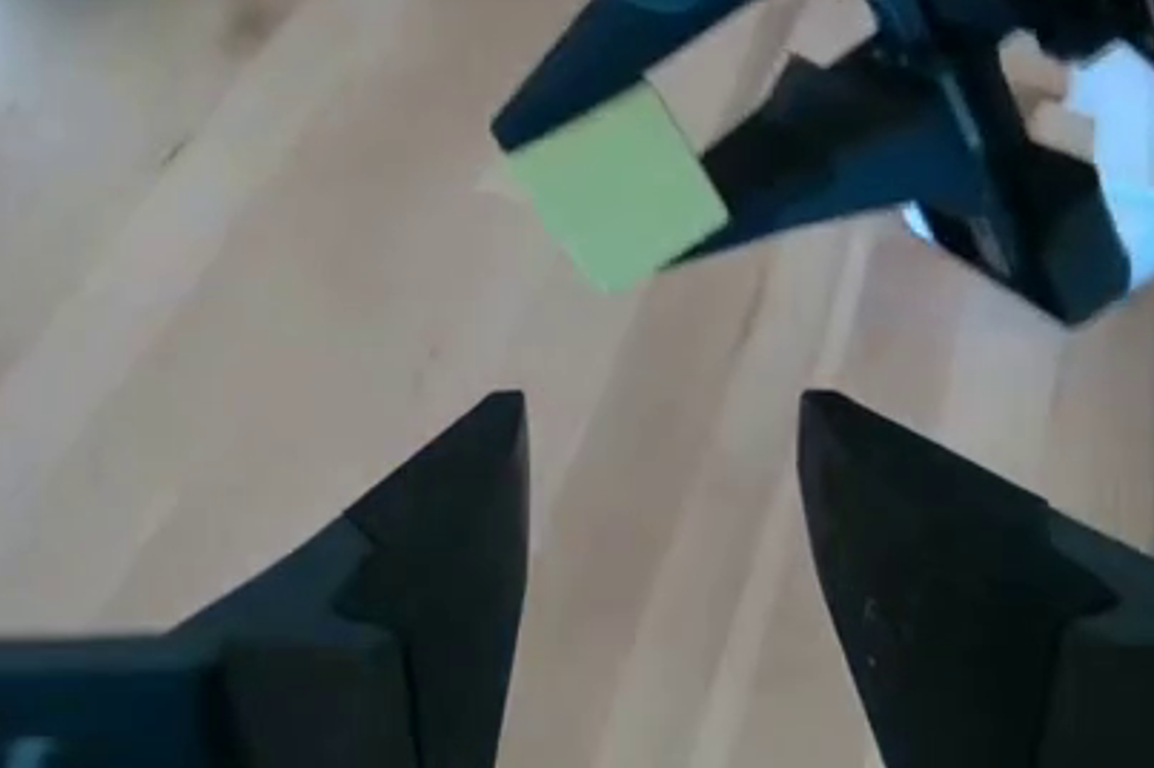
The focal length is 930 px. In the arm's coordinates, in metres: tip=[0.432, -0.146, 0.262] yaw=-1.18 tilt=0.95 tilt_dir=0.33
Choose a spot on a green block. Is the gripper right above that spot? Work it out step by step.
Green block: at (625, 199)
Where the gripper would land: (552, 747)
Error right in the picture ≈ 0.000 m
Error up in the picture ≈ 0.066 m
Picture right, in the arm's axes = (cos(yaw), sin(yaw)) = (cos(-1.18), sin(-1.18)) = (0.381, -0.925)
Picture up, in the arm's axes = (-sin(yaw), cos(yaw)) = (0.925, 0.381)
Move = error right × picture right + error up × picture up = 0.000 × (0.381, -0.925) + 0.066 × (0.925, 0.381) = (0.061, 0.025) m
Target = tip + move = (0.432, -0.146) + (0.061, 0.025) = (0.493, -0.121) m
Distance to move = √(0.061² + 0.025²) = 0.066 m
Lined up (within 0.02 m)? 0.066 ≥ 0.02, so no
